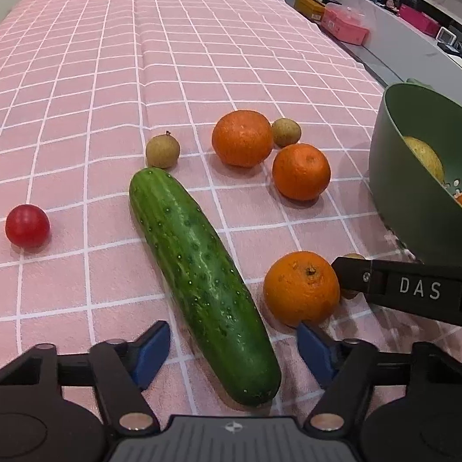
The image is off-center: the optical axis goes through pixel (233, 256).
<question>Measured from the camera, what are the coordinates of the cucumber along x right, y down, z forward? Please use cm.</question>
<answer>(-1.0, 2.3, 15.4)</answer>
